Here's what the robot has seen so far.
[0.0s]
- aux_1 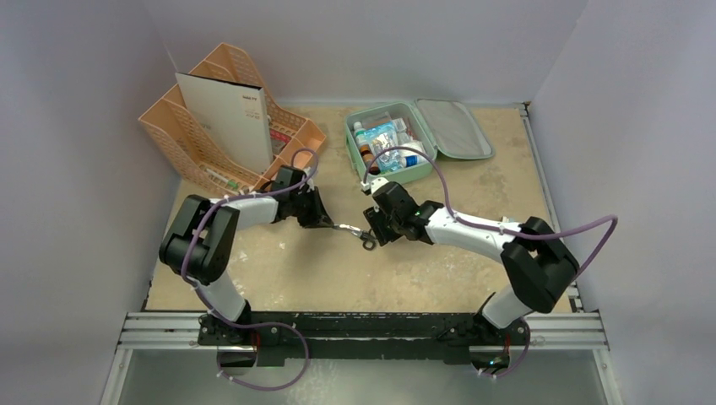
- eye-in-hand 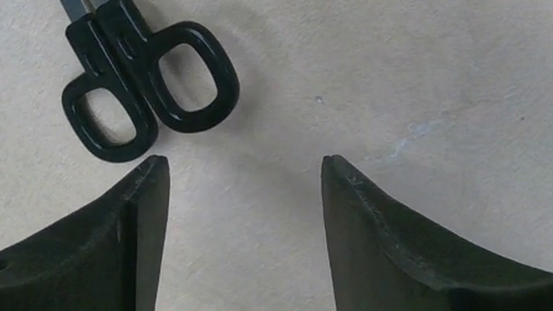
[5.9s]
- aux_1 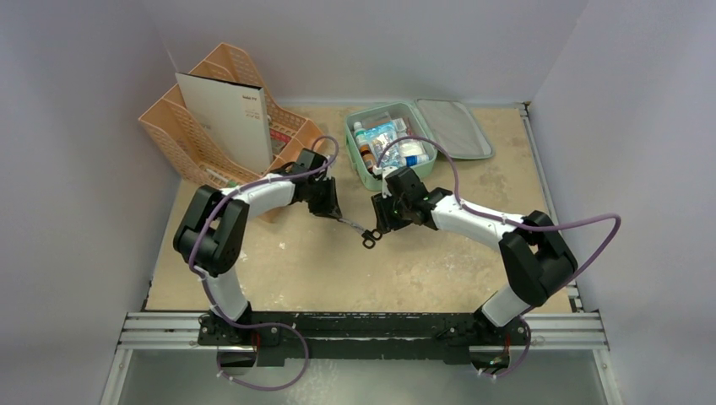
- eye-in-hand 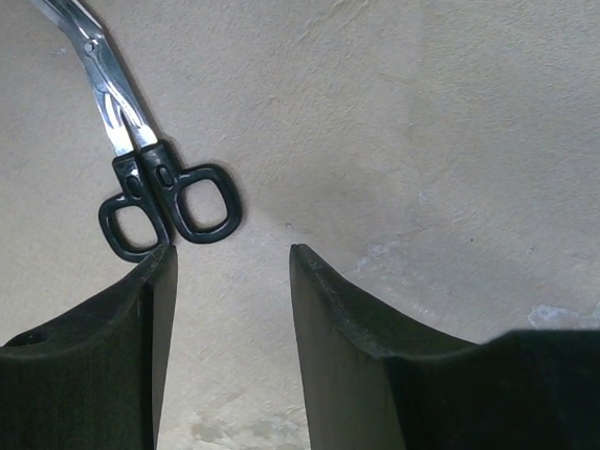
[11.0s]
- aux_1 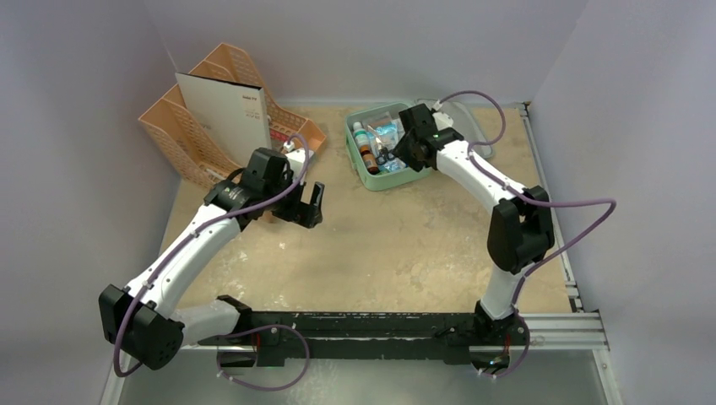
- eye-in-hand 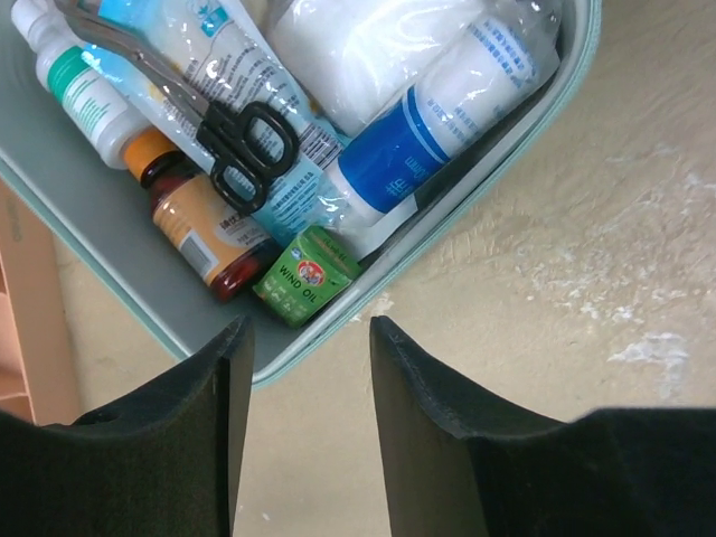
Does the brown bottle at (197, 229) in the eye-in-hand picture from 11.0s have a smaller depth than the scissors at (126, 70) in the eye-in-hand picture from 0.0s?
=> no
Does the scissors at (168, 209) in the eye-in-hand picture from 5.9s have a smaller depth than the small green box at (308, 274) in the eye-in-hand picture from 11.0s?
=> yes
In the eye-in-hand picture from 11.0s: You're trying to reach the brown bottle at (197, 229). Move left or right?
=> left
